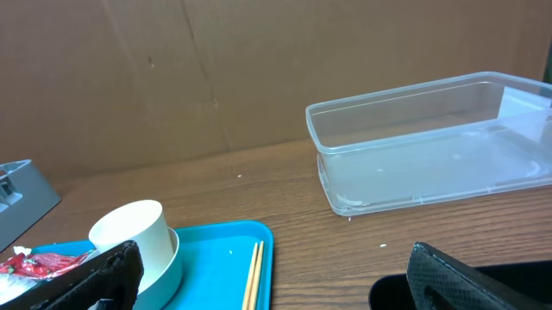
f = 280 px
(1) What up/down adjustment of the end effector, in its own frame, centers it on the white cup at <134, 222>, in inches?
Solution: 5.1 down
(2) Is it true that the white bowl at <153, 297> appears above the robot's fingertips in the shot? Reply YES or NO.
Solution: NO.
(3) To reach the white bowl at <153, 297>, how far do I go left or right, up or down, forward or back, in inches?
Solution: 4.8 left, 7.1 down and 4.9 forward
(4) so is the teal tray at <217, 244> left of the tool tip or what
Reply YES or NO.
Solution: YES.
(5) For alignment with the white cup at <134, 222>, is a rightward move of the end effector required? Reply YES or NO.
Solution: NO.
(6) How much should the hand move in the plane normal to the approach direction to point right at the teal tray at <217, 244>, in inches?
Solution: 3.0 left and 7.7 down
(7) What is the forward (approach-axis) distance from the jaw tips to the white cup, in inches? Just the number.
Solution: 7.1
